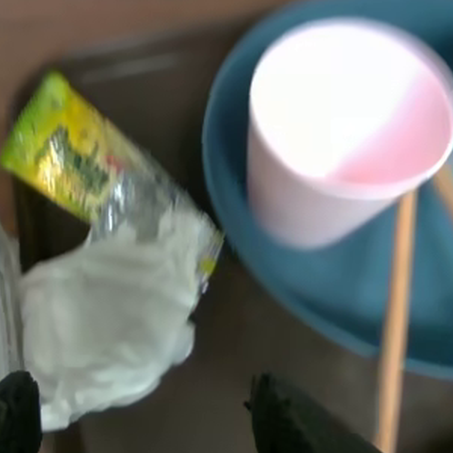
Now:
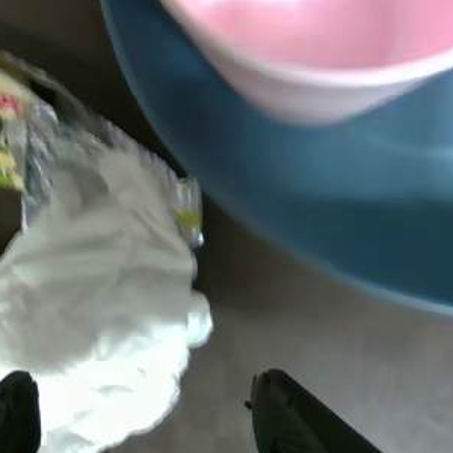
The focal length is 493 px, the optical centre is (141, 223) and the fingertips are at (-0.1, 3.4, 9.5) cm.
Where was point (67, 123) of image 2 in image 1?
[151, 186]
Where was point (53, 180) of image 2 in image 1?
[122, 220]
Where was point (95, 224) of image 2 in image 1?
[144, 253]
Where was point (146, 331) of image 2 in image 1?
[152, 333]
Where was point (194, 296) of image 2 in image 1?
[188, 324]
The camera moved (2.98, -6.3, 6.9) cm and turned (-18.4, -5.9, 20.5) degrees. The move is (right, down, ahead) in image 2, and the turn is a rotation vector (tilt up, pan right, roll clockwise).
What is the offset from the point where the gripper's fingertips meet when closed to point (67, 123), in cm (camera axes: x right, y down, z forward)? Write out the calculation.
Same point in image 1: (151, 186)
Lens distortion: small
With the camera's turn undone = (151, 186) rotated by (18.4, 5.9, -20.5) degrees = (159, 9)
Shift in y = 9 - 123 = -114 px
Pixels from centre = 9 - 223 = -214 px
Depth = (focal length * move down - pixels from centre * move ahead) / shift = (493 * (-6.3) - (-214) * 6.9) / (-114) = (-3105.9 - (-1476.6)) / (-114) = -1629.3 / (-114) = 14.3 cm
Right of the camera = (x - centre x) * depth / focal length = (67 - 141) * 14.3 / 493 = -2.1 cm
Down from the camera = (y - centre y) * depth / focal length = (123 - 223) * 14.3 / 493 = -2.9 cm
From the fingertips = (right, down, depth) - fingertips = (-2.1, -2.9, 14.3) - (-0.1, 3.4, 9.5) = (-2.0, -6.3, 4.8) cm
Between the fingers? no
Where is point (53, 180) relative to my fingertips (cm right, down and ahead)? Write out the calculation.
Same point in image 1: (122, 220)
Lens distortion: small
With the camera's turn undone = (122, 220) rotated by (18.4, 5.9, -20.5) degrees = (143, 57)
Shift in y = 57 - 180 = -123 px
Pixels from centre = 57 - 223 = -166 px
Depth = (focal length * move down - pixels from centre * move ahead) / shift = (493 * (-6.3) - (-166) * 6.9) / (-123) = (-3105.9 - (-1145.4)) / (-123) = -1960.5 / (-123) = 15.9 cm
Right of the camera = (x - centre x) * depth / focal length = (53 - 141) * 15.9 / 493 = -2.8 cm
Down from the camera = (y - centre y) * depth / focal length = (180 - 223) * 15.9 / 493 = -1.4 cm
From the fingertips = (right, down, depth) - fingertips = (-2.8, -1.4, 15.9) - (-0.1, 3.4, 9.5) = (-2.7, -4.8, 6.4) cm
Between the fingers? no
